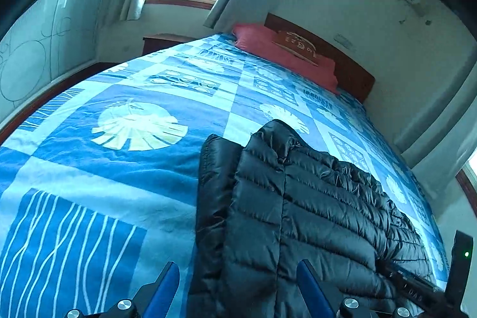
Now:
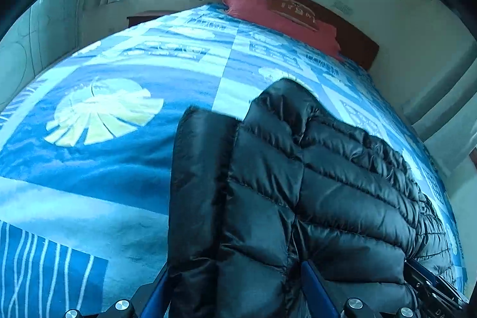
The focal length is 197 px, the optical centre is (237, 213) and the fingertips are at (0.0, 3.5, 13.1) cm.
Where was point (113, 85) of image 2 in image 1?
[146, 108]
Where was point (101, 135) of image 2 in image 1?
[141, 146]
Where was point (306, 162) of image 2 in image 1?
[286, 173]
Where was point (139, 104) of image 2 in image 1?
[169, 127]
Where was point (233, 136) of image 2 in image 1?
[239, 155]
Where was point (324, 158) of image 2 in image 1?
[300, 173]
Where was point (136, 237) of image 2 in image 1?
[169, 216]
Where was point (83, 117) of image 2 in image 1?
[125, 130]
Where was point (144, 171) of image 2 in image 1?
[175, 175]
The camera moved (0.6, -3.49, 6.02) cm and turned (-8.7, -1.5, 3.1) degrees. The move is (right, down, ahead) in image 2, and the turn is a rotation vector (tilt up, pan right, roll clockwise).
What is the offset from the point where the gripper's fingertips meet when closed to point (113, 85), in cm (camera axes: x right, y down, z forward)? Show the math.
Match in image 1: (146, 108)
Lens distortion: too large to triangulate
Depth ≈ 16.3 cm
Right of the camera ≈ -14.9 cm
Down from the camera ≈ -15.3 cm
From the fingertips = (right, down, depth) - fingertips = (-14.9, -15.3, 16.3) - (0.0, 3.5, 13.1) = (-14.9, -18.8, 3.2) cm
Between the fingers? no
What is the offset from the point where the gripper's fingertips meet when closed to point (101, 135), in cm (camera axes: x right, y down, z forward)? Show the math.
Match in image 1: (141, 146)
Lens distortion: too large to triangulate
Depth ≈ 13.1 cm
Right of the camera ≈ -11.9 cm
Down from the camera ≈ -6.7 cm
From the fingertips = (right, down, depth) - fingertips = (-11.9, -6.7, 13.1) - (0.0, 3.5, 13.1) = (-11.9, -10.2, 0.0) cm
Between the fingers? no
